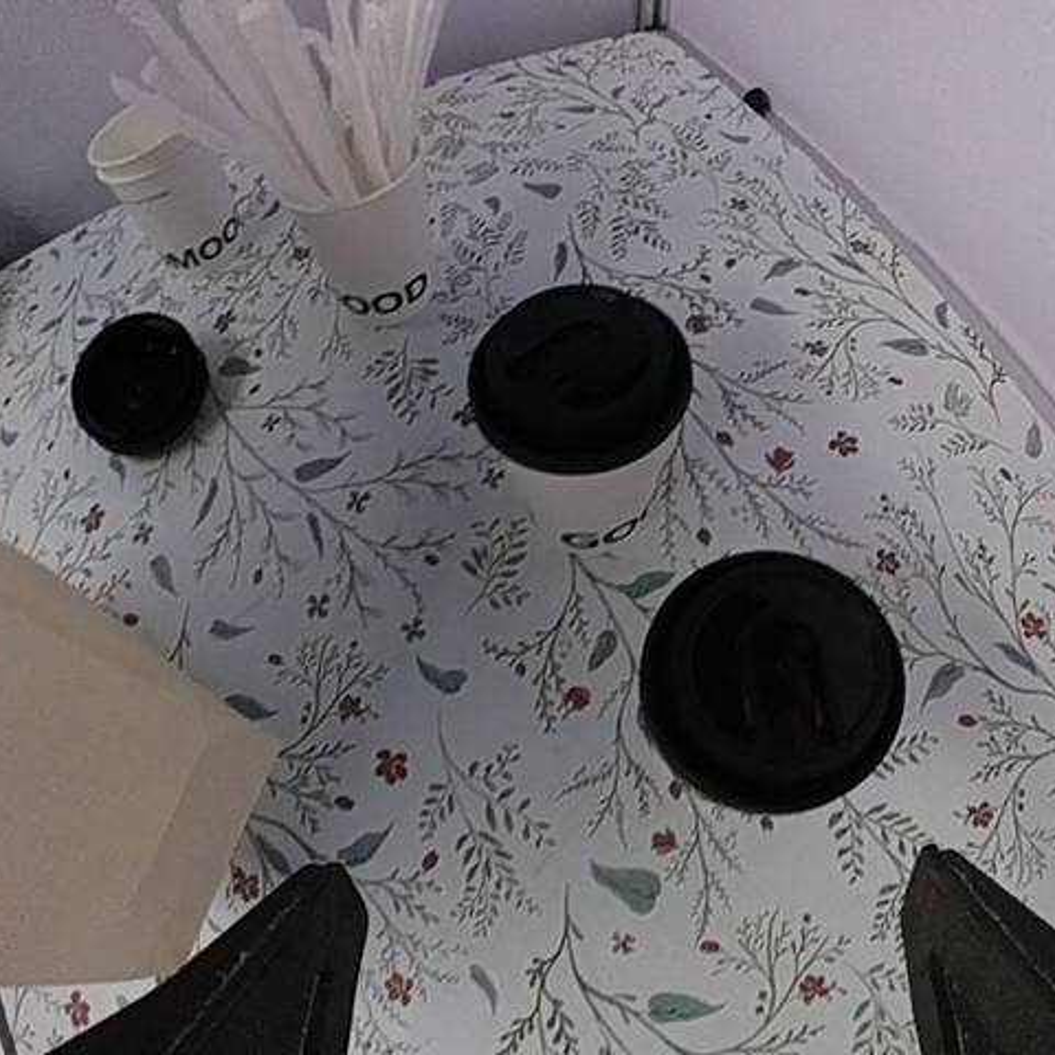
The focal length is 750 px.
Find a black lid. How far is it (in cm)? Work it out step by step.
Position in the image: (770, 669)
Opposite edges: (642, 682), (904, 682)
Size in the image = 904 - 642 = 262 px
Actual size ≈ 8.5 cm
Depth = focal length * actual size / size in the image = 750 * 8.5 / 262 = 24.3 cm
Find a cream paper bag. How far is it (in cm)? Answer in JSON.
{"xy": [84, 785], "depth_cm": 16.8}
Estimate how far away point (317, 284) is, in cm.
47.2
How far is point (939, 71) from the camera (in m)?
0.402
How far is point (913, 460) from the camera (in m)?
0.404
